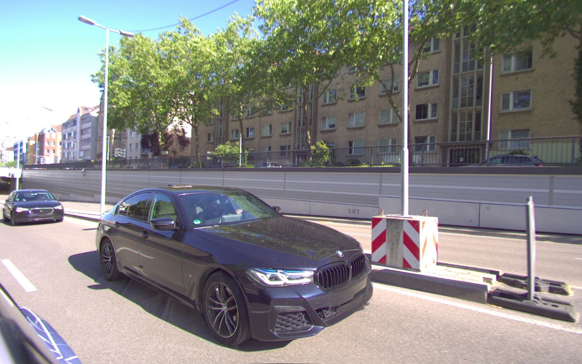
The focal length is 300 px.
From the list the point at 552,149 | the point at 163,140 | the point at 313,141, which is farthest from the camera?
the point at 163,140

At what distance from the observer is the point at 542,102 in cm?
2087

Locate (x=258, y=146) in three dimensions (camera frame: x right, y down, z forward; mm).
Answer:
(-3720, -4387, 39914)

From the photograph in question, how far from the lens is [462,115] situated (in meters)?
25.3

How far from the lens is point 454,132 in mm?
25719

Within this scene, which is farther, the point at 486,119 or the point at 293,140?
the point at 293,140

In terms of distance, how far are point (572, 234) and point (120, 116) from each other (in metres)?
41.7

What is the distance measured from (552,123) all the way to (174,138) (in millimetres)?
47636

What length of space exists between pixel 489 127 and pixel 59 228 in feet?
88.6

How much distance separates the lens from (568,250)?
25.5 ft

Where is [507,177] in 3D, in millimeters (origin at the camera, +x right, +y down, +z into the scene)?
(7975, -111, 10906)

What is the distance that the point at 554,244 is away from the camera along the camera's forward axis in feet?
29.1

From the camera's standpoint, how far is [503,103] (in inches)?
883

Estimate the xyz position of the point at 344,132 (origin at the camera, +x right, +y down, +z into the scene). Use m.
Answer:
(5.96, -4.92, 31.27)

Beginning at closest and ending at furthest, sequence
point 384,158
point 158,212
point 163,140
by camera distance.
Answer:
point 158,212 → point 384,158 → point 163,140

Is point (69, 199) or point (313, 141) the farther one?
point (69, 199)

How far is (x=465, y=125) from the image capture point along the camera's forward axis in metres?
23.8

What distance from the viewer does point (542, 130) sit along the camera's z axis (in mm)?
20796

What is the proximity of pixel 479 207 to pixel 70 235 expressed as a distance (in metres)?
14.1

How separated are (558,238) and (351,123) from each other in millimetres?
22798

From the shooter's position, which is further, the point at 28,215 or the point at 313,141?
the point at 313,141

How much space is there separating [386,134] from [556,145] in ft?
39.3

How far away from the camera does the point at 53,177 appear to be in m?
55.7
